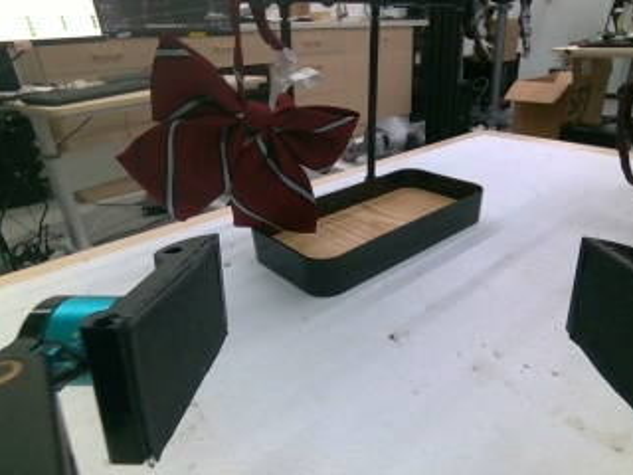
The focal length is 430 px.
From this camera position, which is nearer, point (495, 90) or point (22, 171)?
point (22, 171)

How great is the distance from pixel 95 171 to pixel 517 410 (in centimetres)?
182.4

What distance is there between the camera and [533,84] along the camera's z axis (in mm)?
2073

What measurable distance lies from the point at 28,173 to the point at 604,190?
8.608 feet

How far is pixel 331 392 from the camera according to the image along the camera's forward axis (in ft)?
0.717

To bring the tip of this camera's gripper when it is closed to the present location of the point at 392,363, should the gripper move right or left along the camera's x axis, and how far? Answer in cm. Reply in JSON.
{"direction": "right", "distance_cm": 2.3}

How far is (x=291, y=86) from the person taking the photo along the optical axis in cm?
30.7

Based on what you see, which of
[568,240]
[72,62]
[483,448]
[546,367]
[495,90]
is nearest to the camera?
[483,448]

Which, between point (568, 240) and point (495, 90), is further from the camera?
point (495, 90)

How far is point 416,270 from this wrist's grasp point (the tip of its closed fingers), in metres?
0.216

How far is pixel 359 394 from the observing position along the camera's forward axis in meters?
0.216

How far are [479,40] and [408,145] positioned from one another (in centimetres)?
138.7

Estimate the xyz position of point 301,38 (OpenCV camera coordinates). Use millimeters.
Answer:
(-90, -1282, 2780)

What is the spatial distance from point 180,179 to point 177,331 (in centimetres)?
23.1

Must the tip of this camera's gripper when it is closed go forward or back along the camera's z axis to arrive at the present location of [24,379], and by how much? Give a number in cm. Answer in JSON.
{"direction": "back", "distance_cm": 5.2}

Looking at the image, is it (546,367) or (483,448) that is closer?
(483,448)

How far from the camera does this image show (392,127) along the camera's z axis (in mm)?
2641

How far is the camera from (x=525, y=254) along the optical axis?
0.327 m

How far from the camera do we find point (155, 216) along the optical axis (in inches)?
85.03

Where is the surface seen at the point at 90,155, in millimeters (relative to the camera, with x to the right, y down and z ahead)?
(-844, -308, 1685)

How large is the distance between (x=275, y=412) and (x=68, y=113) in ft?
4.097

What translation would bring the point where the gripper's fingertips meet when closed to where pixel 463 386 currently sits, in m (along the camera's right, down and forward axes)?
(0.056, 0.069, 0.101)

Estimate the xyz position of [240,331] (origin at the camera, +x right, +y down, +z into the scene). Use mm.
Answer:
(-46, 58, 271)

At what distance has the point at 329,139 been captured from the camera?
11.32 inches

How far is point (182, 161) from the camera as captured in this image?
0.940ft

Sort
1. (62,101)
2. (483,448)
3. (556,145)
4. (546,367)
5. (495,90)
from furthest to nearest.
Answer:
1. (495,90)
2. (62,101)
3. (556,145)
4. (546,367)
5. (483,448)

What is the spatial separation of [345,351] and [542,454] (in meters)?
0.111
